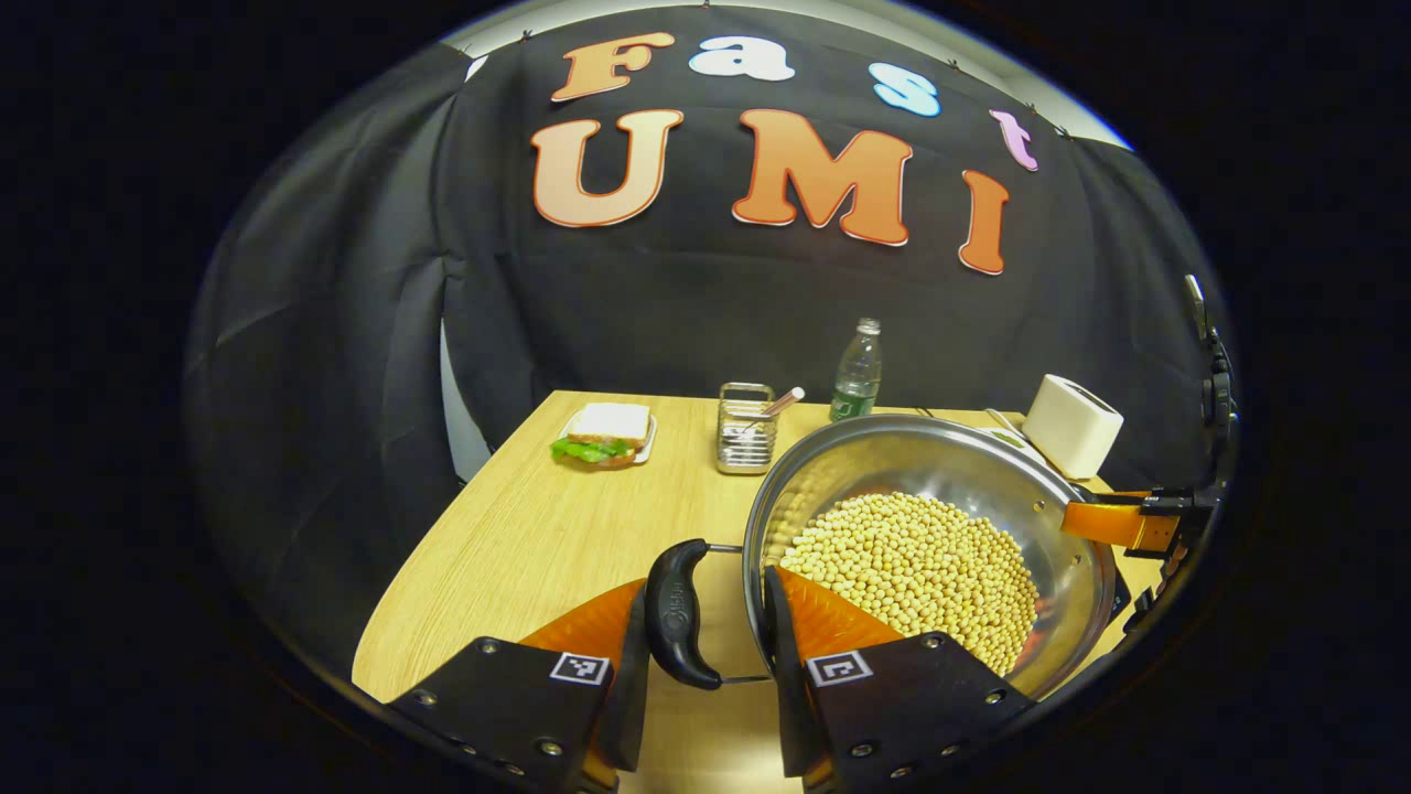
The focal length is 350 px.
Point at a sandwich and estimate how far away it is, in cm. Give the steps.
Location: (604, 439)
Edge pixels: (567, 431), (646, 438)
Span in pixels = sqrt((646 - 567)**2 + (438 - 431)**2) = 79 px
Real span ~ 10.9 cm
Distance = focal length * real span / span in pixels = 350 * 10.9 / 79 = 48.3 cm
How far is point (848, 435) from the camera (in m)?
0.23
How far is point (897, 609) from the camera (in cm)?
15.5
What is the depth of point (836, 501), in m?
0.24
